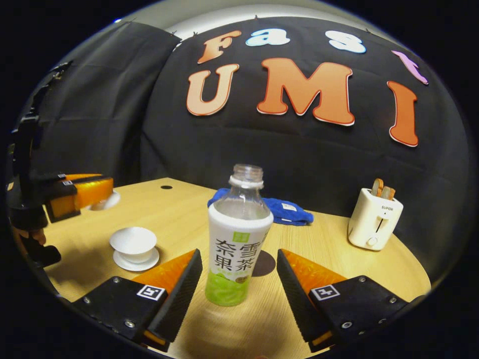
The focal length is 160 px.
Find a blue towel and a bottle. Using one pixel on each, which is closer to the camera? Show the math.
Blue towel: at (289, 213), depth ≈ 48.5 cm
Bottle: at (240, 216), depth ≈ 12.1 cm
Comparison: 12.1 < 48.5
Answer: bottle
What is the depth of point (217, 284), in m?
0.142
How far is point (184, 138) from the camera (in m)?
0.730
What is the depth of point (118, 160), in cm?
72.9
